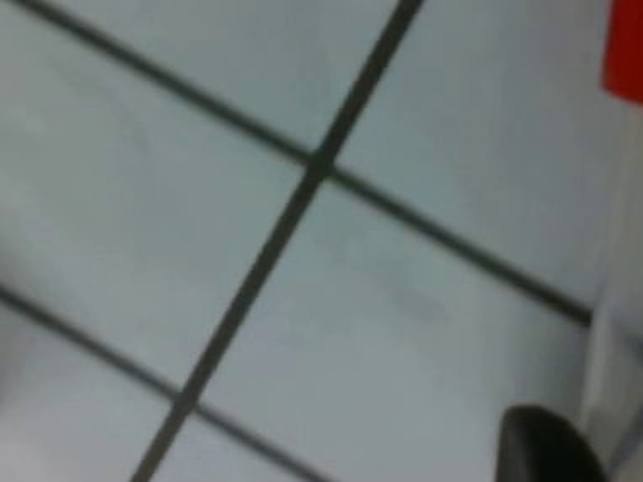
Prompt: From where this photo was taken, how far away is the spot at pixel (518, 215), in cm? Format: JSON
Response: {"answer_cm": 14.4}

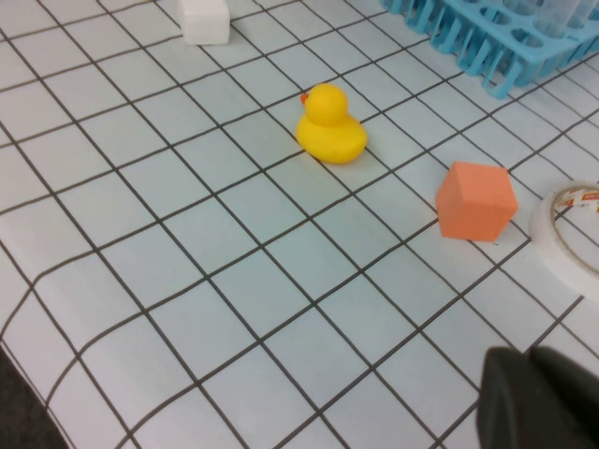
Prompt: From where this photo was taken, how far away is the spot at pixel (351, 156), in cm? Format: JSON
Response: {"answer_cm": 39.5}

